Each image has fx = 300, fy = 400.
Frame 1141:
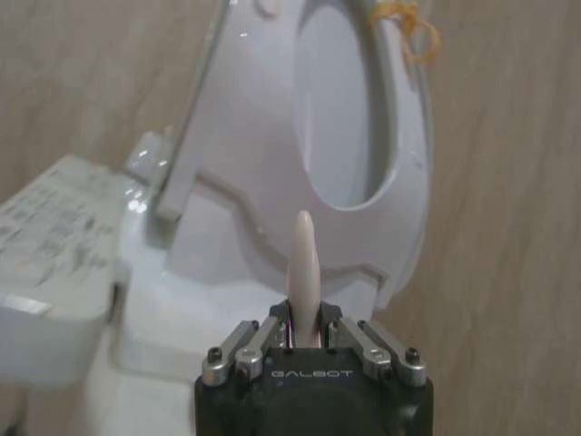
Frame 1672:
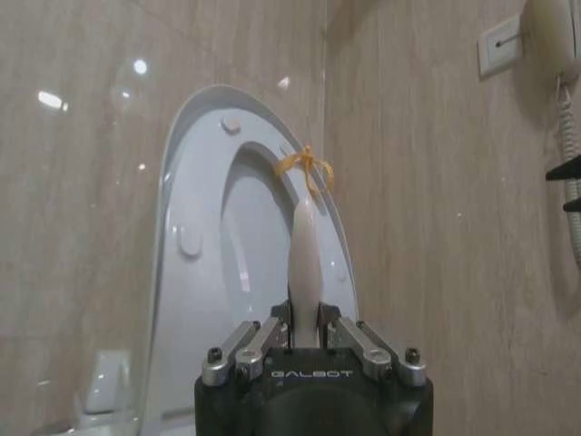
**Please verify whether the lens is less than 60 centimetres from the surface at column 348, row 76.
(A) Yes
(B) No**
B

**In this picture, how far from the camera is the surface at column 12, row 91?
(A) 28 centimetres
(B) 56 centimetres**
B

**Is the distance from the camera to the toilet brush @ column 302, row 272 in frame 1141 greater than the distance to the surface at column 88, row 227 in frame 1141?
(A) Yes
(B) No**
B

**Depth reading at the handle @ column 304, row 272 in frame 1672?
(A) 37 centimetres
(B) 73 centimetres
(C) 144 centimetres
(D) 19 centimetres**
D

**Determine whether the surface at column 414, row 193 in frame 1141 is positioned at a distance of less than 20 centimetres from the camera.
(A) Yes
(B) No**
B

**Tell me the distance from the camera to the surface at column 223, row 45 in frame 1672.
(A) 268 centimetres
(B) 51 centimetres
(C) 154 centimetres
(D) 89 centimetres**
D

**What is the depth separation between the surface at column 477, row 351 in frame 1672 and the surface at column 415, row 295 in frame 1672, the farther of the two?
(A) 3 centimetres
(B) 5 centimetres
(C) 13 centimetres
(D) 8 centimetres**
C

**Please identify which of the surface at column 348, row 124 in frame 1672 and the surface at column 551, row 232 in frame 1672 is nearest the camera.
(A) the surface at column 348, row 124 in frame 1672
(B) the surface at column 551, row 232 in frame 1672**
B

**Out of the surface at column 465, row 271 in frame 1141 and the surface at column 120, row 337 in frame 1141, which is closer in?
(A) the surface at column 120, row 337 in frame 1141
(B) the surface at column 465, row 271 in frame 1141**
A

